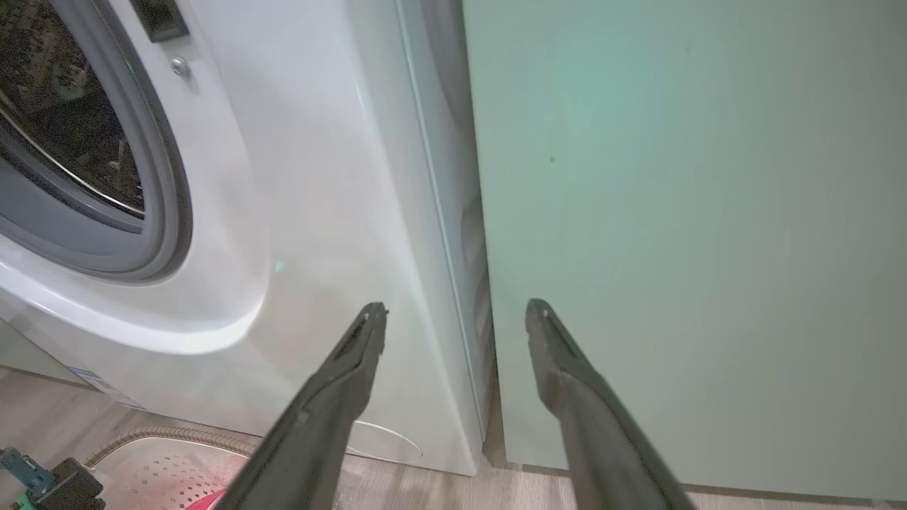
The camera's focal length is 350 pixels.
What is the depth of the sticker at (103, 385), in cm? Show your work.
Physical size ~ 11.1 cm
Endpoints: (74, 367), (140, 409)
Size in pixels = sqrt((140 - 74)**2 + (409 - 367)**2) = 78 px
Distance from the camera = focal length * physical size / size in pixels = 350 * 11.1 / 78 = 49.8 cm
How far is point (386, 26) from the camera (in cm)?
13.0
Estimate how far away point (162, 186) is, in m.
0.214
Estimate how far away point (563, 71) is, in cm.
12.1
